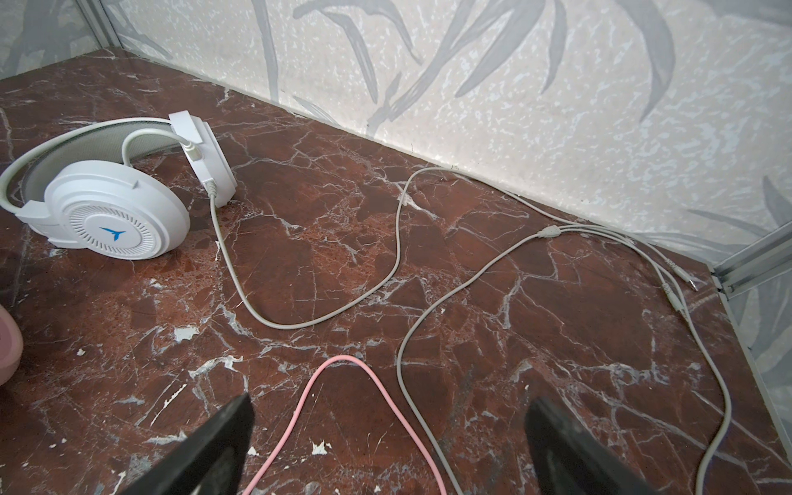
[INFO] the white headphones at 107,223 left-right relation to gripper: left
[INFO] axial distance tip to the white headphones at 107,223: 0.167 m
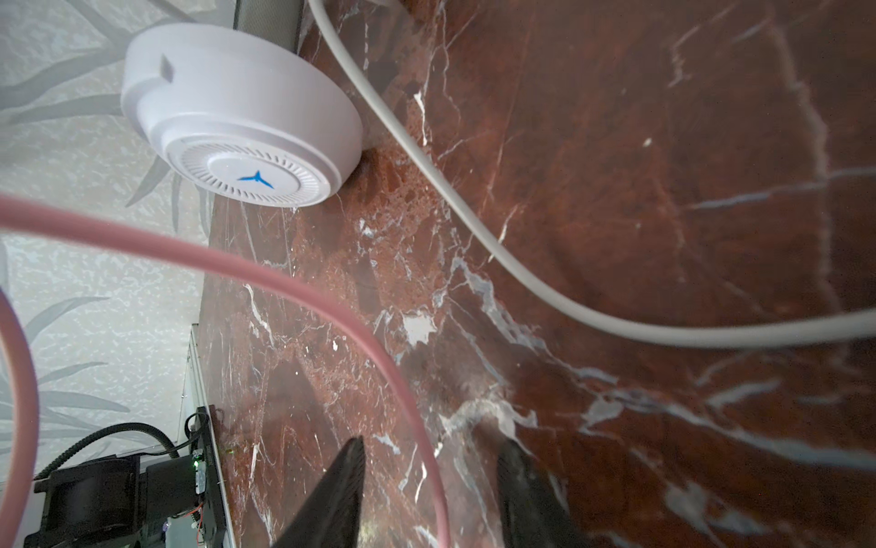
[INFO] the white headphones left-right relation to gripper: left
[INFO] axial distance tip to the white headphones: 0.070 m
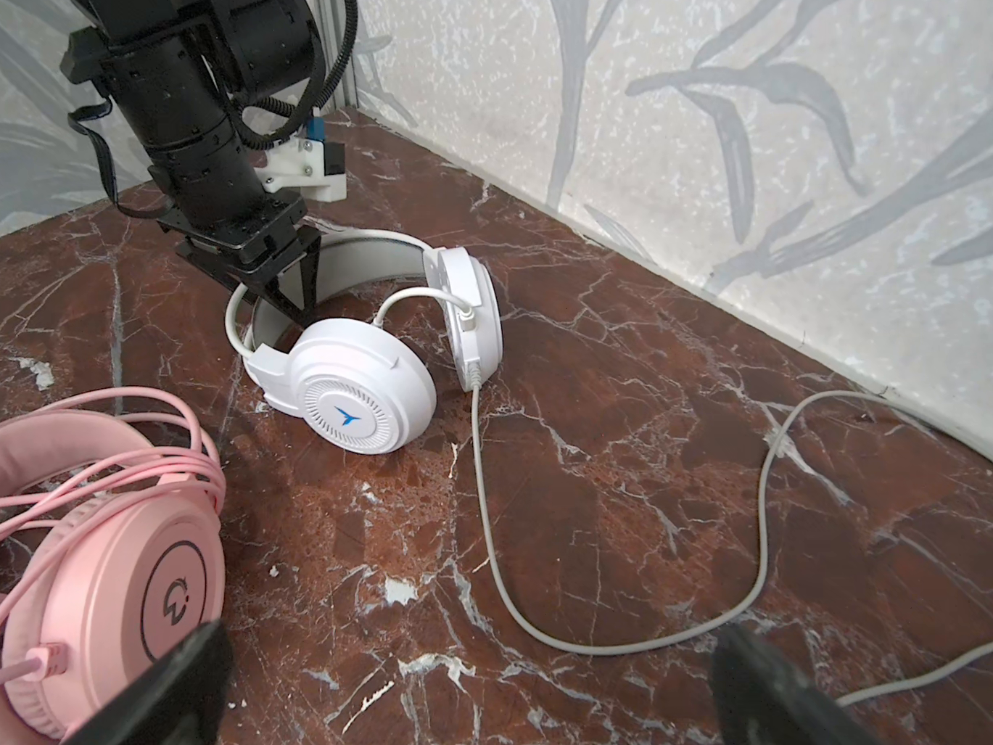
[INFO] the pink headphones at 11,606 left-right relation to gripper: left
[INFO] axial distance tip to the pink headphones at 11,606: 0.068 m
